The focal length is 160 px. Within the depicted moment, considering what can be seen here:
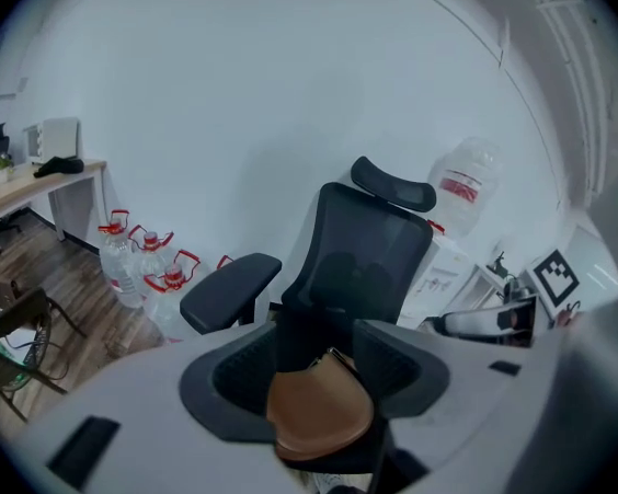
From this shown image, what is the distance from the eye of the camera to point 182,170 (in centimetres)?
58.0

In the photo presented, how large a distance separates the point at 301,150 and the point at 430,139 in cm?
61.9

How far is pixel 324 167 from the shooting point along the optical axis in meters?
0.64

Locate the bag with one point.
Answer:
(317, 408)

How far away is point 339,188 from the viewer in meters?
0.67

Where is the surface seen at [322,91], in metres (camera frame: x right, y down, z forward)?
(0.050, -0.604, 0.489)

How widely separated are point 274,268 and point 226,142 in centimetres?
56.9

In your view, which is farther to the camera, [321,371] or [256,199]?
[256,199]

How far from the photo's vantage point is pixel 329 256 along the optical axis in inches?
24.86

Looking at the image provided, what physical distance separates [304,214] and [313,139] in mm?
316

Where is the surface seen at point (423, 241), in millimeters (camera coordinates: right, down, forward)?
(495, -19, 628)

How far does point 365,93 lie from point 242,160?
57.7 cm

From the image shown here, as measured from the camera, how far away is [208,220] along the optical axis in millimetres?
692

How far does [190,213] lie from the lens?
2.191ft

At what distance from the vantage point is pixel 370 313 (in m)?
0.62

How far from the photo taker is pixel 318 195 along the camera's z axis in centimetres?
68.6

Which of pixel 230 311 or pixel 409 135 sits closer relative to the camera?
pixel 230 311

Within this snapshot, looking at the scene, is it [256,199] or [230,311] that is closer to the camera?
[230,311]
